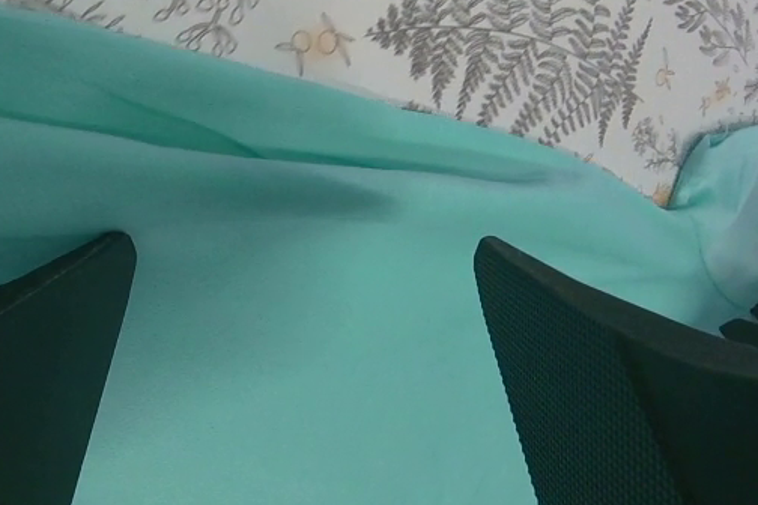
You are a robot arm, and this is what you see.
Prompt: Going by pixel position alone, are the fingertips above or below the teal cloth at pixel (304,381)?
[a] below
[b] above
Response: b

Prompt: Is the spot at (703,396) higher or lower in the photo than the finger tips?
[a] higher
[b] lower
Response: b

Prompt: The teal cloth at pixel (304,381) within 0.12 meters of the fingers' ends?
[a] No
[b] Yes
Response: b

